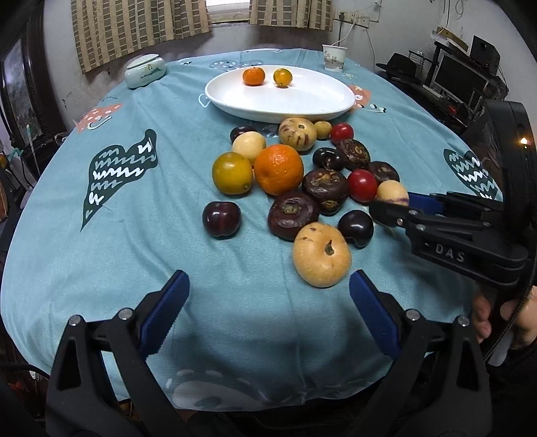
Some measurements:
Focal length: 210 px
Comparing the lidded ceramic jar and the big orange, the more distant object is the lidded ceramic jar.
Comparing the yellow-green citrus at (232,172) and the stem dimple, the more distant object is the yellow-green citrus.
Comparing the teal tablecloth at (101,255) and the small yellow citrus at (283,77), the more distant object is the small yellow citrus.
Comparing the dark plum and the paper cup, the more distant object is the paper cup.
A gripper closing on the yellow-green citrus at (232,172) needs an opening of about 3.7 cm.
